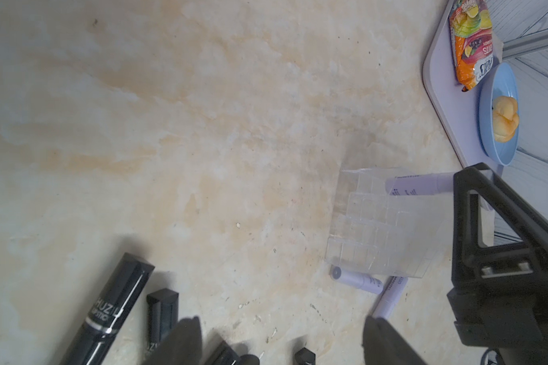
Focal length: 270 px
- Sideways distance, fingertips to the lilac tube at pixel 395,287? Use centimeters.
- 15.7 cm right or so.
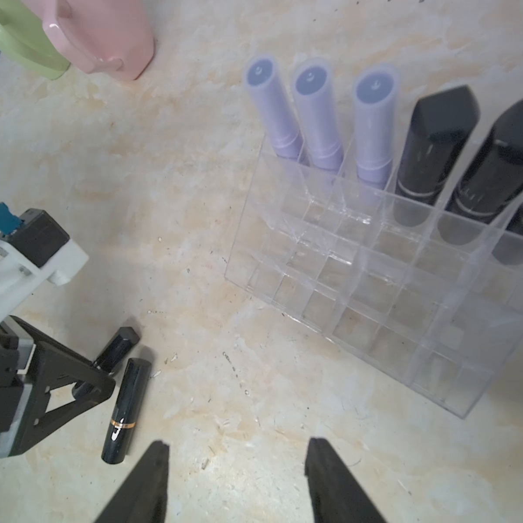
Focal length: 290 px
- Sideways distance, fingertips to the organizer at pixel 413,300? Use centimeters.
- 10.7 cm right or so.
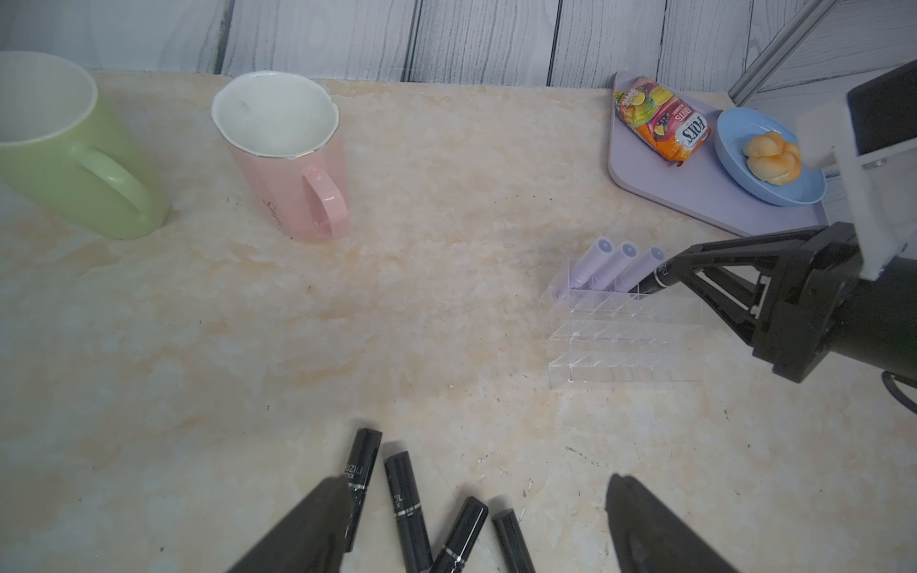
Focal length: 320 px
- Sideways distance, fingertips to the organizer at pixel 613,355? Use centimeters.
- 15.0 cm right or so.
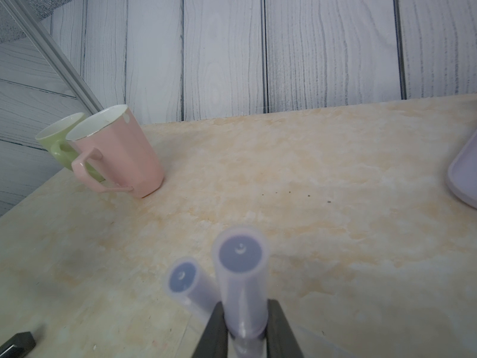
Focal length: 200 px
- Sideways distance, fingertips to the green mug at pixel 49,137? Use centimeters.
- 29.8 cm left or so.
